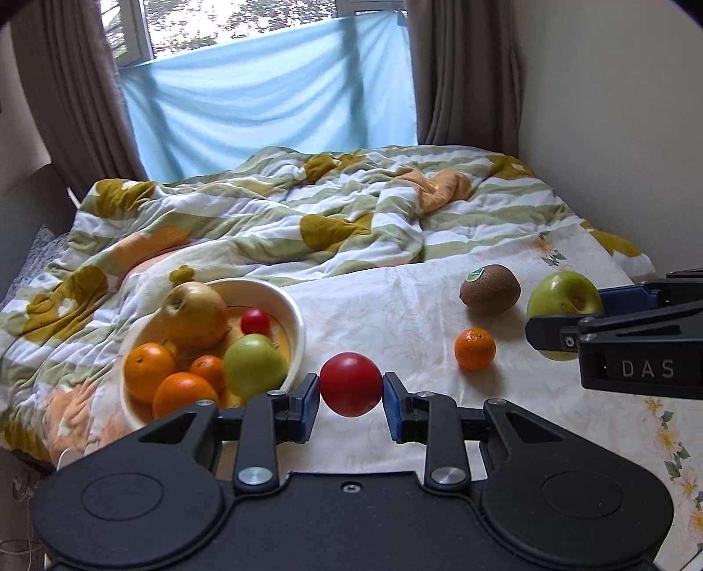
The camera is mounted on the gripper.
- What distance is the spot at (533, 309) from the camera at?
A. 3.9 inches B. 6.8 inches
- B.
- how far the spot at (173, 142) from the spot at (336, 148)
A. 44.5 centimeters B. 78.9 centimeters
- B.
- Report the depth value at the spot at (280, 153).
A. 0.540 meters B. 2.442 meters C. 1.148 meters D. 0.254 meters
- C.
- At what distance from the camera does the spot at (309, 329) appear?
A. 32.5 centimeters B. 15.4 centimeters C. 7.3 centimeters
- A.
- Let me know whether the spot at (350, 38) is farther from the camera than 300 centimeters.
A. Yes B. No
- B.
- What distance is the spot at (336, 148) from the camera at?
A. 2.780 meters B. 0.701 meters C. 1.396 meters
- C.
